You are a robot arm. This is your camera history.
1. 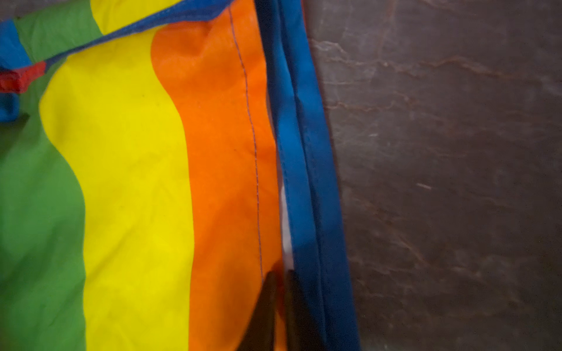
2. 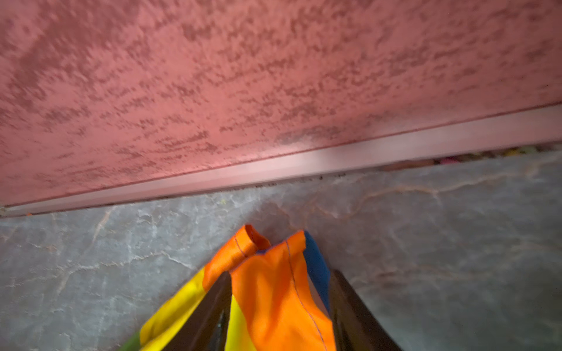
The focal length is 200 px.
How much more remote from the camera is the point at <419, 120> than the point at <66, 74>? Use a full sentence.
From the camera, the point at <419, 120> is more distant than the point at <66, 74> by 3.4 centimetres.
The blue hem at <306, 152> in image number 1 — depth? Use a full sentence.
Seen from the camera, the blue hem at <306, 152> in image number 1 lies at a depth of 9.9 centimetres.
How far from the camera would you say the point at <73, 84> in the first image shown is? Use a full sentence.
The camera sees the point at <73, 84> in the first image shown at a depth of 11.0 centimetres.
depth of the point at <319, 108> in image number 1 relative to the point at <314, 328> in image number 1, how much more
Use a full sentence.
From the viewpoint, the point at <319, 108> in image number 1 is farther than the point at <314, 328> in image number 1 by approximately 3.9 centimetres.
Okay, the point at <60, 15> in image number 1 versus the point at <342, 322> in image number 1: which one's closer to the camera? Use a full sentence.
When the point at <60, 15> in image number 1 and the point at <342, 322> in image number 1 are compared by distance to the camera, the closer is the point at <342, 322> in image number 1.
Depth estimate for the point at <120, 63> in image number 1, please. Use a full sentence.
The distance between the lens and the point at <120, 63> in image number 1 is 10.5 centimetres.
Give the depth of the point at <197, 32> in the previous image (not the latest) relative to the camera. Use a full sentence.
The camera is separated from the point at <197, 32> in the previous image (not the latest) by 10.0 centimetres.
